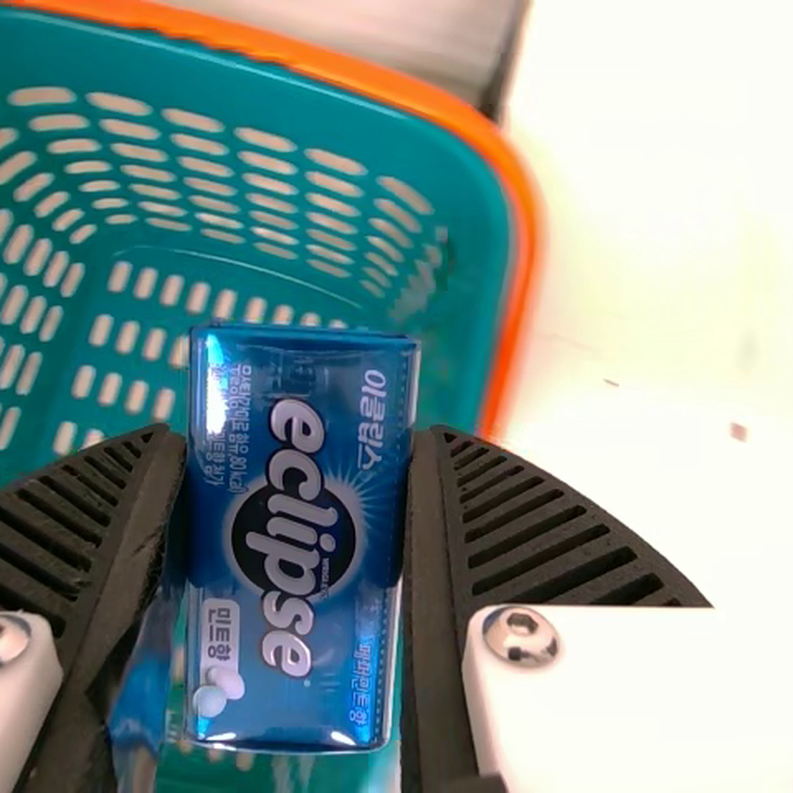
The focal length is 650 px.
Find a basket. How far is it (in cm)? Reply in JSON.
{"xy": [56, 185], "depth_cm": 33.8}
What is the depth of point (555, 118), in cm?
28.9
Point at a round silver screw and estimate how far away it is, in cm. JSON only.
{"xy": [516, 631], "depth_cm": 6.8}
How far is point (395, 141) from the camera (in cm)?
24.8
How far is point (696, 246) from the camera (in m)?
0.28
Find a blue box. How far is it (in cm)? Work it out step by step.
Location: (303, 413)
Edges: (282, 751), (306, 329)
Size in the image = √((306 − 282)² + (751 − 329)²) = 423 px
Physical size ≈ 7.4 cm
Distance = focal length × physical size ÷ size in the image = 650 × 7.4 ÷ 423 = 11.4 cm
